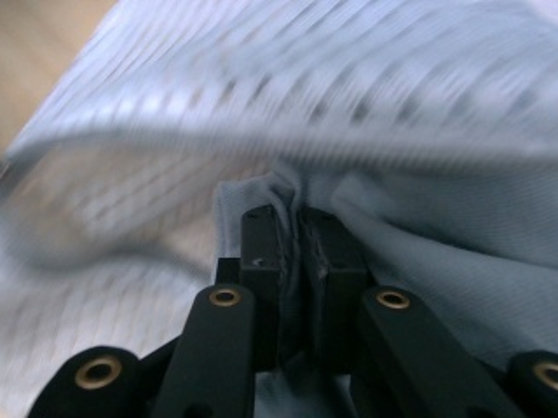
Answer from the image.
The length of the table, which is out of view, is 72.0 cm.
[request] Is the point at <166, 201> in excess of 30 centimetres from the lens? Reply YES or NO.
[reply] NO.
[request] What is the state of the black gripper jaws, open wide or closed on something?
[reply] Closed on something
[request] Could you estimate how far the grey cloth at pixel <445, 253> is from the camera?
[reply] 9.5 centimetres.
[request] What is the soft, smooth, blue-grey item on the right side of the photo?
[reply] It is a piece of cloth.
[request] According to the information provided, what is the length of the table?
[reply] 72.0 cm
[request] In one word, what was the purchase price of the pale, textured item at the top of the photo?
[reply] Unknown
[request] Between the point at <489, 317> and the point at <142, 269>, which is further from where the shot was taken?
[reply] The point at <142, 269>.
